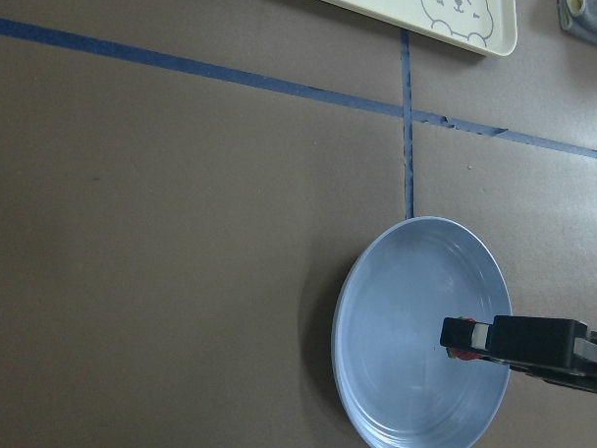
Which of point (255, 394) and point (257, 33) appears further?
point (257, 33)

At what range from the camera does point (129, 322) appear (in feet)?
0.914

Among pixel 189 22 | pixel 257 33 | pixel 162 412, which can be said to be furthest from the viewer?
pixel 257 33

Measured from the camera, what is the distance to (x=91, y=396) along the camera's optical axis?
265 millimetres

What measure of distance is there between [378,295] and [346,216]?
2.70 inches

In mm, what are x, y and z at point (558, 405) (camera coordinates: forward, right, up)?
(481, 277, -193)

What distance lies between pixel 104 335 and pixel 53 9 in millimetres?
196

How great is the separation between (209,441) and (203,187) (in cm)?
16.7

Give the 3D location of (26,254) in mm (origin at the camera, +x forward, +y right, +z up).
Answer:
(255, -152, -17)

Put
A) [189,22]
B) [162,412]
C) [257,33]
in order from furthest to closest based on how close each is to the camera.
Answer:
1. [257,33]
2. [189,22]
3. [162,412]

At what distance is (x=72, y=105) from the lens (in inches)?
10.77

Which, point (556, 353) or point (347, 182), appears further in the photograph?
point (347, 182)

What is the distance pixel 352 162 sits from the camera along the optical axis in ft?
1.223

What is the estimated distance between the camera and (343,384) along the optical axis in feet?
1.049

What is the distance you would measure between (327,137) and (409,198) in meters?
0.097

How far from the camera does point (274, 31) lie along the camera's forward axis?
1.135 feet

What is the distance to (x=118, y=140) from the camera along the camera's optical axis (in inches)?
11.21

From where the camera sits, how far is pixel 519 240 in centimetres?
47.1

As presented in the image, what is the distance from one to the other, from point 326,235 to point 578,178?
1.193 feet

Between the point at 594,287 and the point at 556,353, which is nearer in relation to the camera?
the point at 556,353

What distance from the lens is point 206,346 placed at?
0.301 meters

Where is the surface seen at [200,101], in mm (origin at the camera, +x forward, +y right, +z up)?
(313, -67, 83)

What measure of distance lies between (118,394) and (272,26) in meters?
0.276
